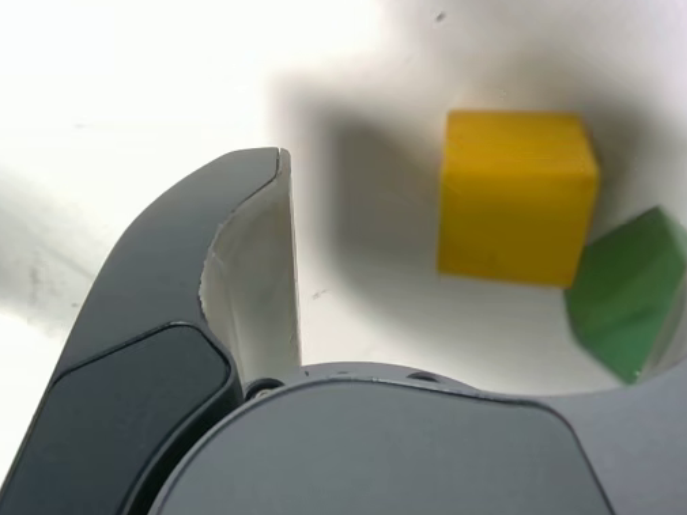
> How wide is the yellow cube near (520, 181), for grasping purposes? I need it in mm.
40 mm
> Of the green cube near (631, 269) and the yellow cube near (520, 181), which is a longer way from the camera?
The green cube
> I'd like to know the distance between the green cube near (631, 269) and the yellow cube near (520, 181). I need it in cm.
6.3 cm
